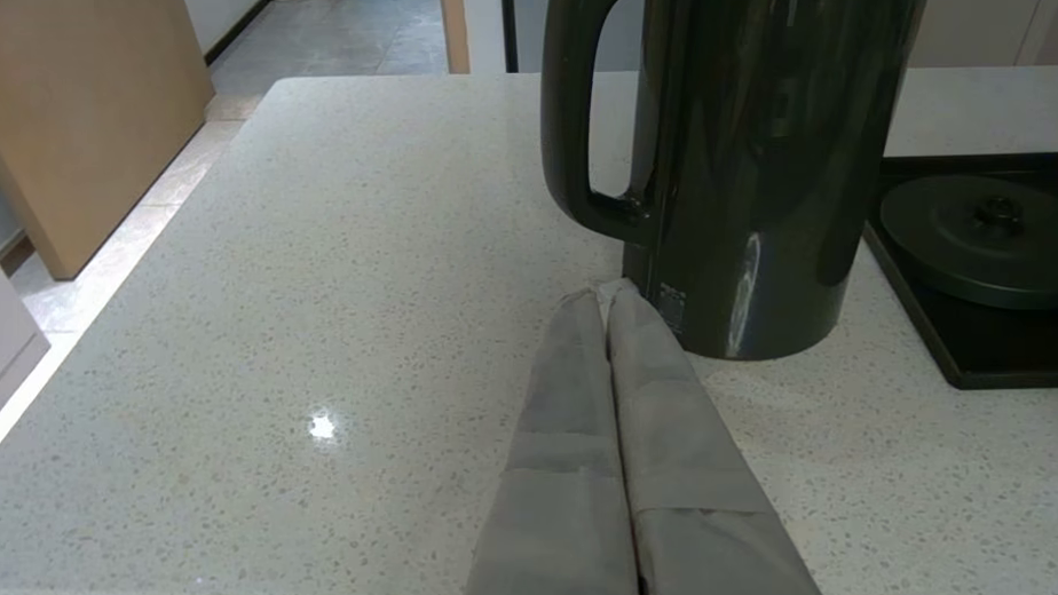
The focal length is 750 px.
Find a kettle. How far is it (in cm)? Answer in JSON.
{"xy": [763, 142], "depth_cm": 36.2}
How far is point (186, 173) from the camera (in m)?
2.765
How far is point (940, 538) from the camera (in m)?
0.355
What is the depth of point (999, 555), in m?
0.346
